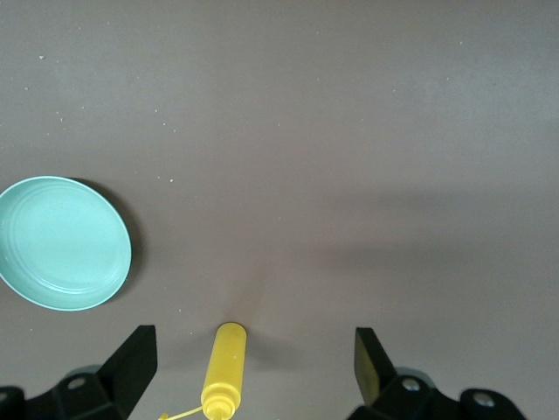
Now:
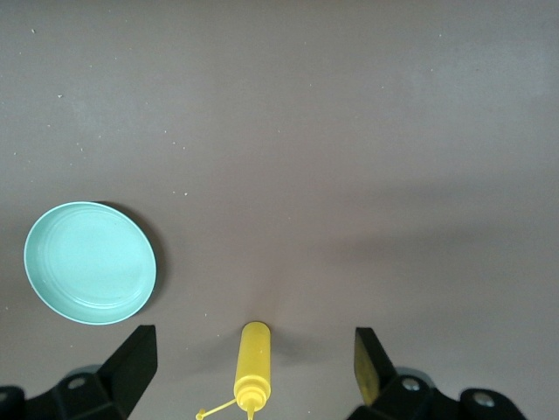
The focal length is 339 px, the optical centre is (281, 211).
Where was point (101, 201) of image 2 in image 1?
[78, 178]
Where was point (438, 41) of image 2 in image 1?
[458, 48]
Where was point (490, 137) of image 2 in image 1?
[498, 157]
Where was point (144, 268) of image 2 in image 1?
[118, 254]
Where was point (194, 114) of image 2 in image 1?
[189, 95]
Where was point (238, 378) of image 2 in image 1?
[206, 384]
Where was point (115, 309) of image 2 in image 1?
[83, 295]
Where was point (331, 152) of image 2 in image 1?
[331, 153]
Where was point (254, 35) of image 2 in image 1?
[263, 17]
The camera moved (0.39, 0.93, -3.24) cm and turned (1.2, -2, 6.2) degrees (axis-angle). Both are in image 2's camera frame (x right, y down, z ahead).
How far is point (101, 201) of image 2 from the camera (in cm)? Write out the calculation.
Match in image 1: (78, 178)
Lens distortion: small
Corrected for the turn = (78, 178) rotated by (-1.2, 2, -6.2) degrees = (92, 207)
Shift in x = 92 - 101 = -9 px, too small to triangulate
Estimated depth: about 51.6 cm
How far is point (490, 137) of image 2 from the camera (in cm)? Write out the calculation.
Match in image 1: (498, 157)
Lens distortion: small
Corrected for the turn = (498, 157) rotated by (-1.2, 2, -6.2) degrees = (507, 139)
Shift in x = 507 - 490 = 17 px
Pixels from centre = 507 - 281 = 226 px
Depth = (focal length * move right - pixels from centre * move ahead) / shift = (339 * 0.39 - 226 * (-3.24)) / 17 = (132.21 - (-732.24)) / 17 = 864.45 / 17 = 50.9 cm
